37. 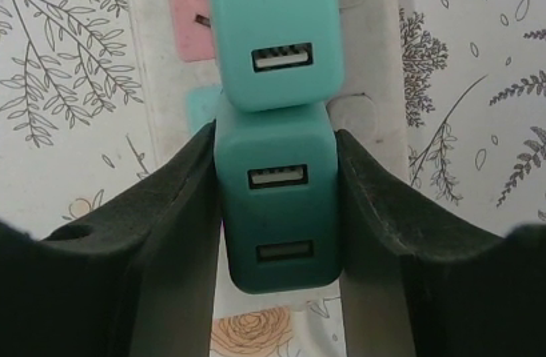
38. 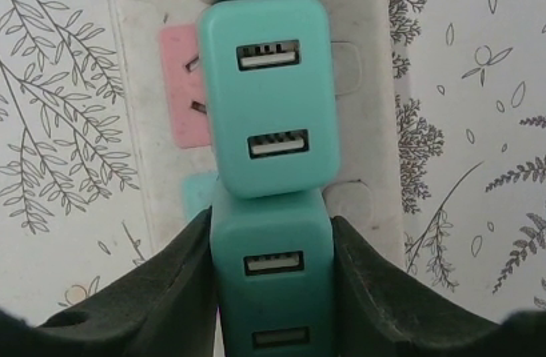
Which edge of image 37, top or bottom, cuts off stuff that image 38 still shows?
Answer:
Top
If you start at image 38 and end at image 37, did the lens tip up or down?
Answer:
Down
